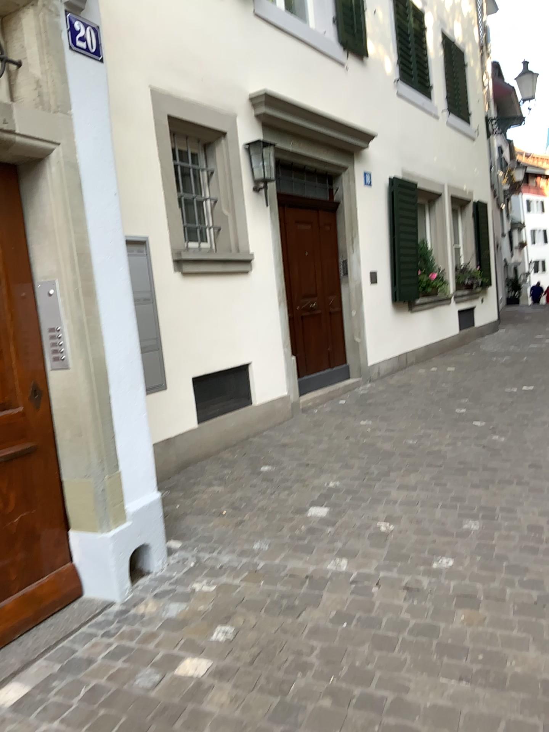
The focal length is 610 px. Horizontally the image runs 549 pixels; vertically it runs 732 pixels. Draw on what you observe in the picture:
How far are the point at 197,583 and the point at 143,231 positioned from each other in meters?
2.35

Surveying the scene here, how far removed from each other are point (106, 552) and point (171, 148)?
3.10 m

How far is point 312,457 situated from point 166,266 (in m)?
1.70

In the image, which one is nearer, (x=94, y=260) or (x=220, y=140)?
(x=94, y=260)

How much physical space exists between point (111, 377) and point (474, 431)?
3.20 metres

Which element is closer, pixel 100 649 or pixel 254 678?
pixel 254 678

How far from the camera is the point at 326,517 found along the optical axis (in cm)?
332

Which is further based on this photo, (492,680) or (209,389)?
(209,389)

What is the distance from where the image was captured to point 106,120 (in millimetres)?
2734

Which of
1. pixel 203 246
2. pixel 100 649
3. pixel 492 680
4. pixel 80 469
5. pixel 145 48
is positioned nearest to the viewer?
pixel 492 680

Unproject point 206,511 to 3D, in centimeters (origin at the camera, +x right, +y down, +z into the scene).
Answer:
(-39, 89, 354)

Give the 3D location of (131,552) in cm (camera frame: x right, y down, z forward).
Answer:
(-65, 89, 282)

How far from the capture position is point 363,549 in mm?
2910

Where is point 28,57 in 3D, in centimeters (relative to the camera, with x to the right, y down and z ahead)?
(-95, -117, 237)

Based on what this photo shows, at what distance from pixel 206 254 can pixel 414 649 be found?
3285 mm

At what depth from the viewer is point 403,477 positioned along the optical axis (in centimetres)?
388

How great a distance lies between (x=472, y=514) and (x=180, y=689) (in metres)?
1.85

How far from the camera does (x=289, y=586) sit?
2594 millimetres

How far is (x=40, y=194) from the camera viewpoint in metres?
2.38

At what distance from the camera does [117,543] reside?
262cm

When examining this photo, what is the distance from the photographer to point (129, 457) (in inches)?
107

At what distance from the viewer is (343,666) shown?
203 centimetres

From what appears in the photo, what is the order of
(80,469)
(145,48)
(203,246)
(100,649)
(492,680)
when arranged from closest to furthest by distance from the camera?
(492,680)
(100,649)
(80,469)
(145,48)
(203,246)
